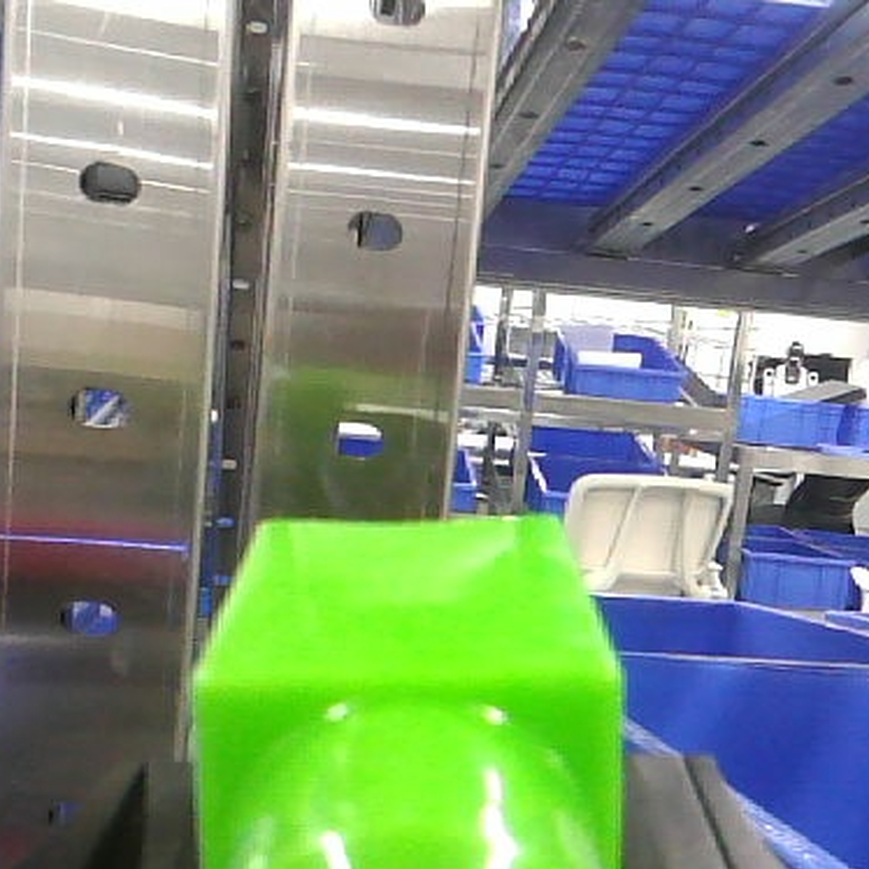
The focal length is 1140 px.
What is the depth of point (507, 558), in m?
0.10
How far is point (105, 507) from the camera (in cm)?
25.0
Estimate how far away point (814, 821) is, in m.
0.67
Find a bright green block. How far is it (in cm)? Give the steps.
Position in the image: (407, 691)
Edges: (200, 815), (619, 815)
Size in the image = 619 - 200 = 419 px
Real size ~ 3.3 cm
Depth = focal length * real size / size in the image = 1140 * 3.3 / 419 = 9.0 cm
